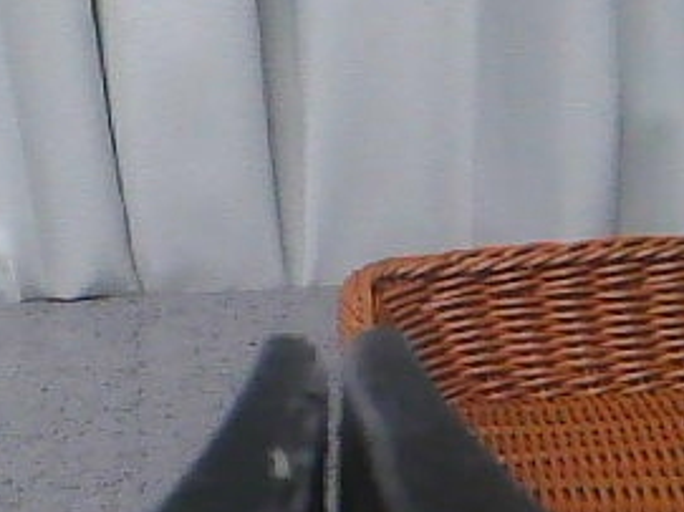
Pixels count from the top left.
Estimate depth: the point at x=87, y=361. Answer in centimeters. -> Around 62.4 cm
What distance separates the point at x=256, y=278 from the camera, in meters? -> Around 0.695 m
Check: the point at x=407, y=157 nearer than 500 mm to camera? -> No
